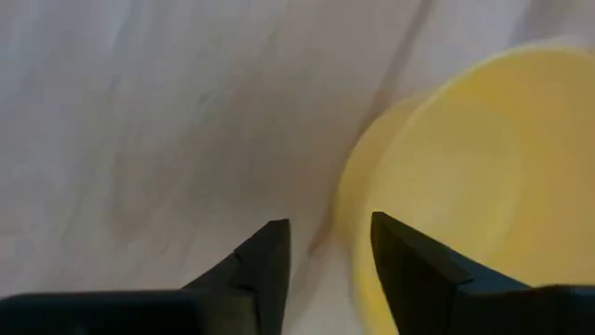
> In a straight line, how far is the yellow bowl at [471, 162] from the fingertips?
7.7cm.
